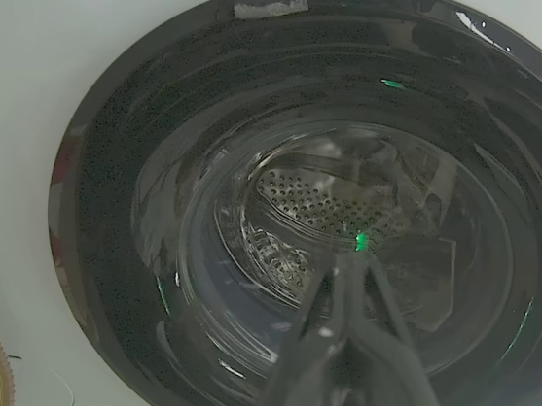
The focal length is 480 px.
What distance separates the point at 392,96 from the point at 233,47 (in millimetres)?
115

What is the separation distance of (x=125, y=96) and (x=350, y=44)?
6.55 inches

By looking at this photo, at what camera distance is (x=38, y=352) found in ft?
1.908

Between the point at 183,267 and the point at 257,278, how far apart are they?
0.081 metres

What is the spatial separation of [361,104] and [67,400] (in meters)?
0.516

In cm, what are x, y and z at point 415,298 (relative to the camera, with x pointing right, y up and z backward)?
(14.8, -9.9, -47.2)

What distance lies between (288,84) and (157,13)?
107mm

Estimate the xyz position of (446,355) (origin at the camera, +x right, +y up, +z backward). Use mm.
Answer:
(176, -156, -456)

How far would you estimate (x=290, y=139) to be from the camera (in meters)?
0.395

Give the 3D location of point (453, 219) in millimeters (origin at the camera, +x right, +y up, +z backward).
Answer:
(164, -15, -411)

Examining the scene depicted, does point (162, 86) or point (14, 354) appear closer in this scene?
point (162, 86)

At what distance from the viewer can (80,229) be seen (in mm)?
438

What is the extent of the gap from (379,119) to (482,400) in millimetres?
303

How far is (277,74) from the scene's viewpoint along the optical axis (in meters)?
0.348

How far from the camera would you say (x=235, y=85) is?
357 mm

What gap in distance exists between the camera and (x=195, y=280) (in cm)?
48.8

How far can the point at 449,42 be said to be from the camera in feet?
1.000

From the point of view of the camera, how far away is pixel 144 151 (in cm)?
39.9

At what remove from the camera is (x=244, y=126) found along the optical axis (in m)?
0.386

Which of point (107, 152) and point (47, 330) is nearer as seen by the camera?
point (107, 152)
